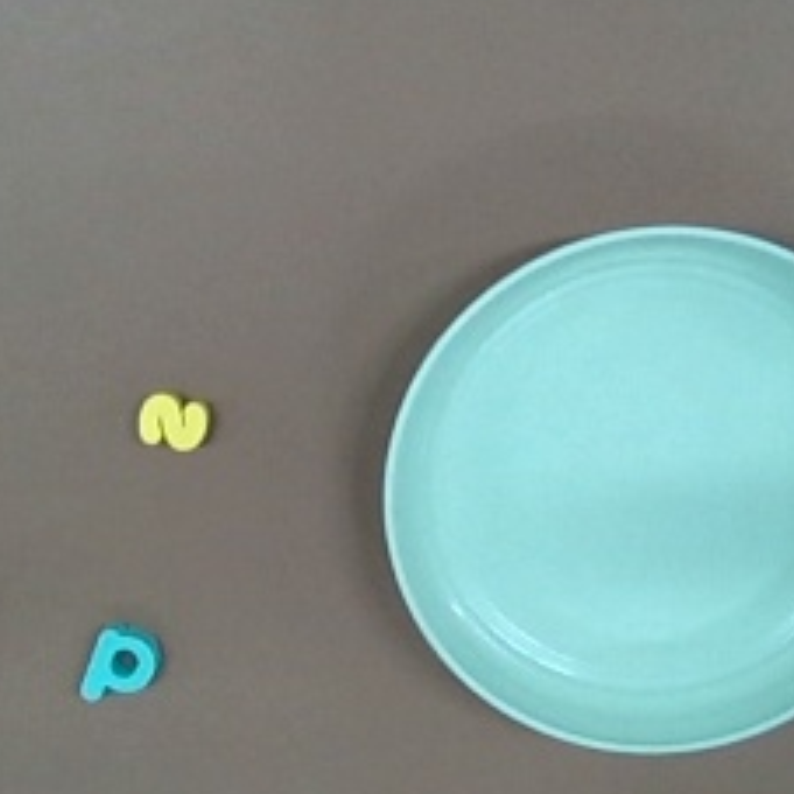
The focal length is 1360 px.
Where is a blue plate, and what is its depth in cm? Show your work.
Pixel: (659, 473)
Opposite edges: (662, 229), (662, 750)
Size in the image = 750 - 229 = 521 px
Real size ≈ 19.6 cm
Depth = focal length * real size / size in the image = 1360 * 19.6 / 521 = 51.2 cm
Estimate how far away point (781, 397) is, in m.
0.495
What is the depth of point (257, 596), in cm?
52.1
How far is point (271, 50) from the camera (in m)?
0.474
